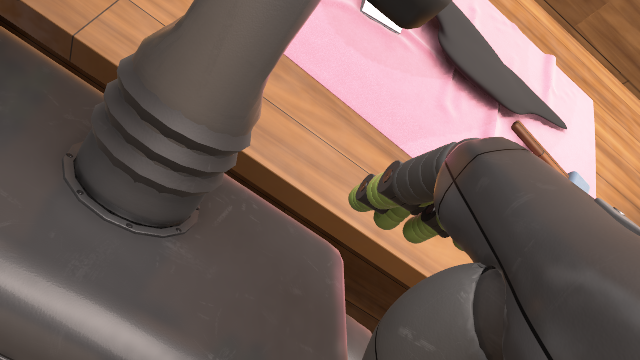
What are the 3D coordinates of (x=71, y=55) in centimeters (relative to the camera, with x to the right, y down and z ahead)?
(-24.7, -12.4, 44.1)

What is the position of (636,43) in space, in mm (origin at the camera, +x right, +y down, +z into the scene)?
(1192, -514, 1670)

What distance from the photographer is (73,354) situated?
15.1 centimetres

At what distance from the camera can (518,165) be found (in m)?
0.114

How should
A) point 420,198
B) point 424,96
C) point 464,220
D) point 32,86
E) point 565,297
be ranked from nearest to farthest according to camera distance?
1. point 565,297
2. point 464,220
3. point 420,198
4. point 32,86
5. point 424,96

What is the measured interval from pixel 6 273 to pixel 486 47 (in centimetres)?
77.5

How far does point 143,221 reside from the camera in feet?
0.654

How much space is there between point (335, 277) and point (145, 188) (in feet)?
0.449

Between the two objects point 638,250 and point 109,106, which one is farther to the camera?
point 109,106

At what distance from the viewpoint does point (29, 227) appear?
0.164m

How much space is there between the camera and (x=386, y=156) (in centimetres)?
57.4

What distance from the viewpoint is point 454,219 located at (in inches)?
4.62

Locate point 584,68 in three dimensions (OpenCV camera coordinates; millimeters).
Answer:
(641, -270, 1074)

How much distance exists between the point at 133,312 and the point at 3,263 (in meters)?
0.046

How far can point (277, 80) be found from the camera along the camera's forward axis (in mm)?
531

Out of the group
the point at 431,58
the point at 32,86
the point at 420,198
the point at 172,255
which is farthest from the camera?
the point at 431,58

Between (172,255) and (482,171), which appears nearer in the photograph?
(482,171)

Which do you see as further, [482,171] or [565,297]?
[482,171]

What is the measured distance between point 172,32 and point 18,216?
0.089 metres

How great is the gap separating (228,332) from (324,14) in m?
0.538

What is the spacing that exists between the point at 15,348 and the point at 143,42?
0.398ft

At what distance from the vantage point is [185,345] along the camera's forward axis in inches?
6.66

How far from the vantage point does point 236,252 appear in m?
0.233
